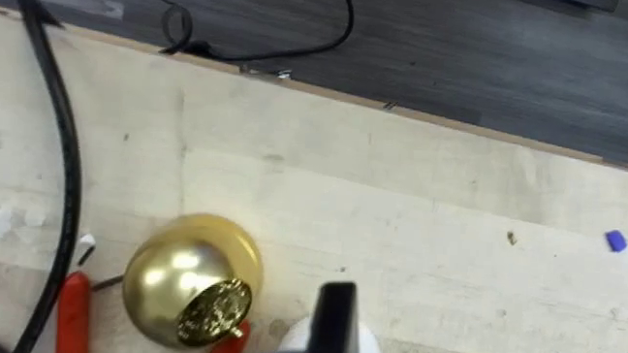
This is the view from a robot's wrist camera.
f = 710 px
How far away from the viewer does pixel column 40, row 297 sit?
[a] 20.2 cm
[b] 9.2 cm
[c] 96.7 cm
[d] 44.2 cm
d
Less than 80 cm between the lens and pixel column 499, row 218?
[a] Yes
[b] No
a
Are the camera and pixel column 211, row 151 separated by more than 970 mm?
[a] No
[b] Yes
a
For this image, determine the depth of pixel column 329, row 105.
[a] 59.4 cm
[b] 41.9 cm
b
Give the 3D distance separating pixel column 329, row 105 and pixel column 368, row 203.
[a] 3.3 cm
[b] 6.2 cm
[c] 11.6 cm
b
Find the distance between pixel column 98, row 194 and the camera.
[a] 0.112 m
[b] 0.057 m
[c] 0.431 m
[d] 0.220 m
c
